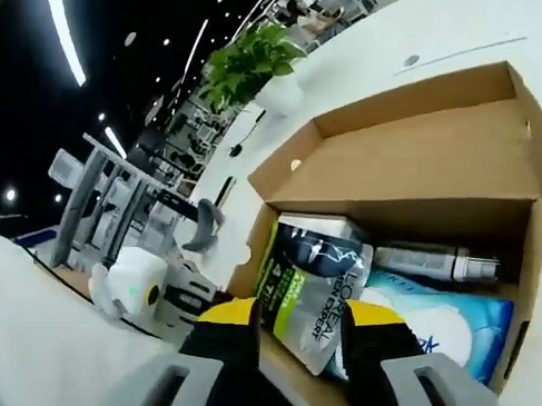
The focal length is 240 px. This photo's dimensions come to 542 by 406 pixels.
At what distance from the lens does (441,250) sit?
0.474ft

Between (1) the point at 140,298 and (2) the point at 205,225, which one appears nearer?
(1) the point at 140,298

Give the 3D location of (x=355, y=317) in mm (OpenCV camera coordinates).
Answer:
(35, 49, 86)

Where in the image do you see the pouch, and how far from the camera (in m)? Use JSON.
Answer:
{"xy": [307, 293], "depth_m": 0.201}

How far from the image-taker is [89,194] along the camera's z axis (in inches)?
75.65

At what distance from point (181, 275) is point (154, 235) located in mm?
2135

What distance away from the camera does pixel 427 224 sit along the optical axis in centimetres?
14.3

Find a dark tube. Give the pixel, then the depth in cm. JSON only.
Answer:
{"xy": [435, 259], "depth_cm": 14.6}

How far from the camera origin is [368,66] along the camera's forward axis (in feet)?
1.502

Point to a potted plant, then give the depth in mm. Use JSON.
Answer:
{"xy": [252, 65], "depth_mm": 604}

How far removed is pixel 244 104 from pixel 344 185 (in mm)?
639

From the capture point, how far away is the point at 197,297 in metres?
0.245

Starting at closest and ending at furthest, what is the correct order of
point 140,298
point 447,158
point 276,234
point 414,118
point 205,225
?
1. point 447,158
2. point 140,298
3. point 414,118
4. point 276,234
5. point 205,225

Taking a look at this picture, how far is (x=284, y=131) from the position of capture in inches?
26.58

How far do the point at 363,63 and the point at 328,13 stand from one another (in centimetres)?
251.2

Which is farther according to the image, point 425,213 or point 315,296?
point 315,296

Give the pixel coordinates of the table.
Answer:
[474,15]

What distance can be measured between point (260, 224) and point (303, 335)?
15.2cm

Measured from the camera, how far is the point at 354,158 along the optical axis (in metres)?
0.235

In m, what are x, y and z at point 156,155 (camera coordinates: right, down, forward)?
(-1.284, -0.520, 2.361)

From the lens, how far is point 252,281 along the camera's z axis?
0.286m
